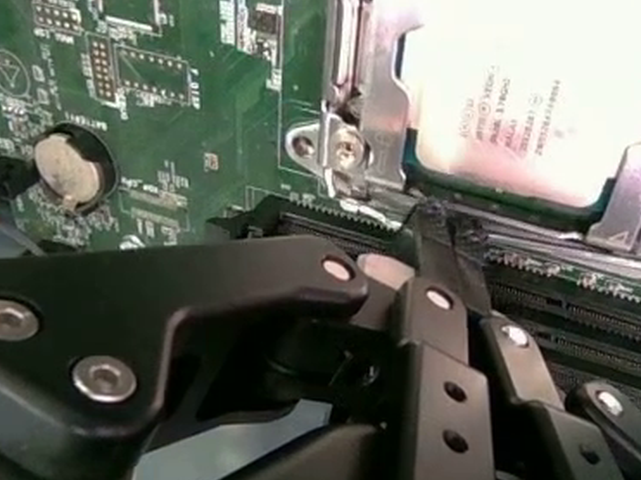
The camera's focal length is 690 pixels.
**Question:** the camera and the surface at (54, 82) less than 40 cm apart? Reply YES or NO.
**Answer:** YES

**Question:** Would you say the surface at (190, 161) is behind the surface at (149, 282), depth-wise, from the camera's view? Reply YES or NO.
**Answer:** YES

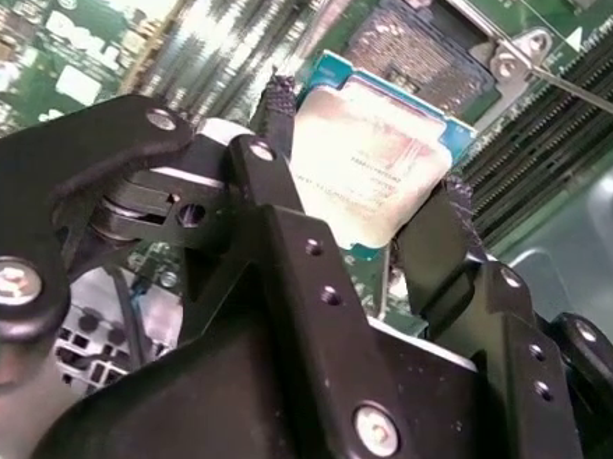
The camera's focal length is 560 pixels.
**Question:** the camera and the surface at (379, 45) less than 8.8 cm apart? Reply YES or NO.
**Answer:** NO

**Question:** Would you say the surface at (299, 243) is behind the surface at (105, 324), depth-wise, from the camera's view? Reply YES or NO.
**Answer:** NO

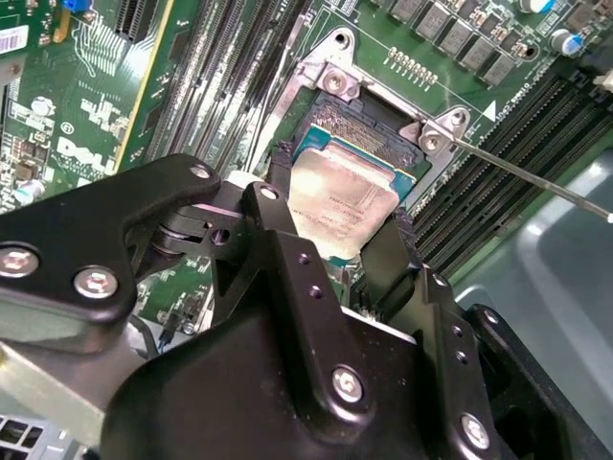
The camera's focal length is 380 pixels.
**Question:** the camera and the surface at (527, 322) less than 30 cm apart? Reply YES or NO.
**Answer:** YES

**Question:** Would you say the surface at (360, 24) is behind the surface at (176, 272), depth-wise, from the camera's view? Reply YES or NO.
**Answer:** NO

